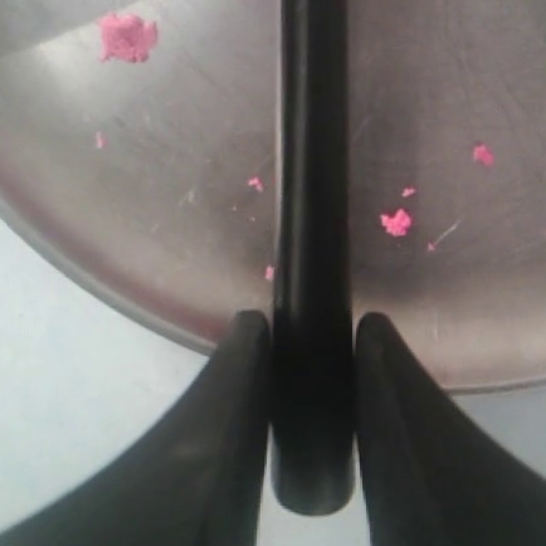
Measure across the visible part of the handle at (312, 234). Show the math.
True size ≈ 1.4 cm
Edges: (279, 234), (347, 234)
Apparent size = 347 - 279 = 68 px
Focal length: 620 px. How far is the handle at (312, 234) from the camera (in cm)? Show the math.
Distance from the camera = focal length * true size / apparent size = 620 * 1.4 / 68 = 12.8 cm
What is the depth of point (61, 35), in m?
0.142
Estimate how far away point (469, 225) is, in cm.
14.0
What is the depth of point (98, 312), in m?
0.162
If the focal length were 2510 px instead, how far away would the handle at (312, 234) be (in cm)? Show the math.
Distance from the camera = focal length * true size / apparent size = 2510 * 1.4 / 68 = 51.7 cm
